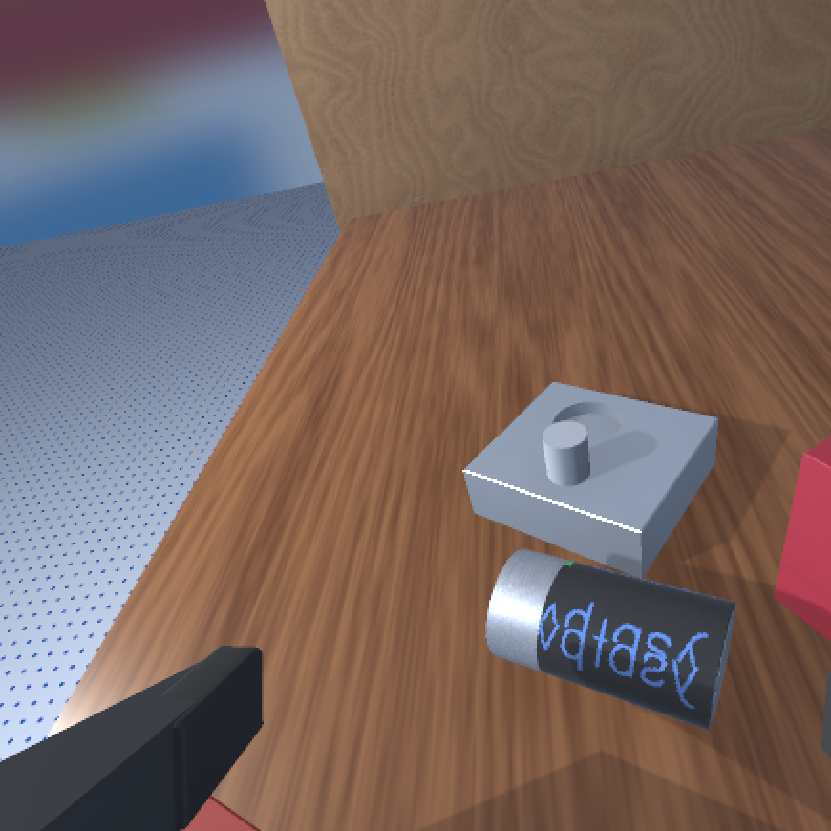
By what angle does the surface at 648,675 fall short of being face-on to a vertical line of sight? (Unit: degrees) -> 60
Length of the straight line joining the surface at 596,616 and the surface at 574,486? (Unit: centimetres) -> 6.1
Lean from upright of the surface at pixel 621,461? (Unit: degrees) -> 90
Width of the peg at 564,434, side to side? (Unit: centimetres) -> 1.5
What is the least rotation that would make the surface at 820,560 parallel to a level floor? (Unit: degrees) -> 90
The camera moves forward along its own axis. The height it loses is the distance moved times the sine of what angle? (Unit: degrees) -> 32
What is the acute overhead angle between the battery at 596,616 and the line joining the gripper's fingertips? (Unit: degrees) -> 25
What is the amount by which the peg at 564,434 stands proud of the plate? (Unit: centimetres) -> 1.7
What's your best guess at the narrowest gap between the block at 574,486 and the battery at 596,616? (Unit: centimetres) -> 1.7
